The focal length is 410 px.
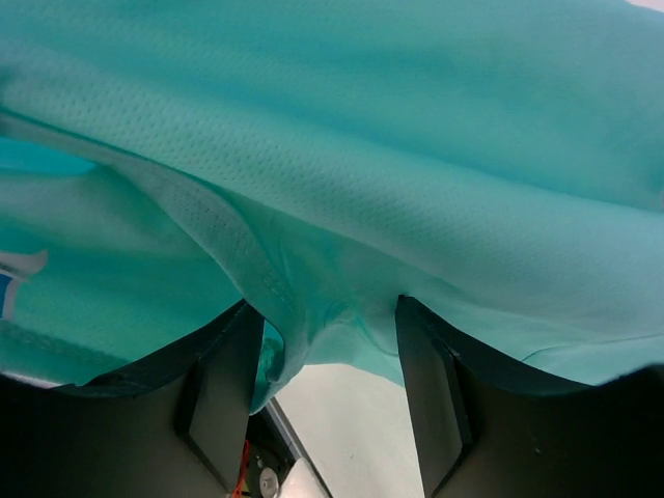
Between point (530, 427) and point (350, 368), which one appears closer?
point (530, 427)

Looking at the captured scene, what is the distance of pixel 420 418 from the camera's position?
0.113m

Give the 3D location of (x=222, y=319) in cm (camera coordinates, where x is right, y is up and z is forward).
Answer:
(-3.1, -2.1, 11.8)

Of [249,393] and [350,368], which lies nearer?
[249,393]

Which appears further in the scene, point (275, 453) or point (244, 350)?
point (275, 453)

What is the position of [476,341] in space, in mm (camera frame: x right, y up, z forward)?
(35, -23, 97)

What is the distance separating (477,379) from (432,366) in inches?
1.06

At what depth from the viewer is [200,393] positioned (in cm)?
8.3

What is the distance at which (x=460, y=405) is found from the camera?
77mm

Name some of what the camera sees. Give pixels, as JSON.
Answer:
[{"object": "t-shirt", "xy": [364, 156]}]

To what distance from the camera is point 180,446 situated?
0.073 metres

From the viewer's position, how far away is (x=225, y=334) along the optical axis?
0.106 meters

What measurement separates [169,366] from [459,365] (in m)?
0.059

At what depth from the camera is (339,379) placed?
14.81 inches

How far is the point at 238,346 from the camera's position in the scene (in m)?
0.114

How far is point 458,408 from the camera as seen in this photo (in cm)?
7.8

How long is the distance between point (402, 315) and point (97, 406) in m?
0.105

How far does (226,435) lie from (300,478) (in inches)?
13.01
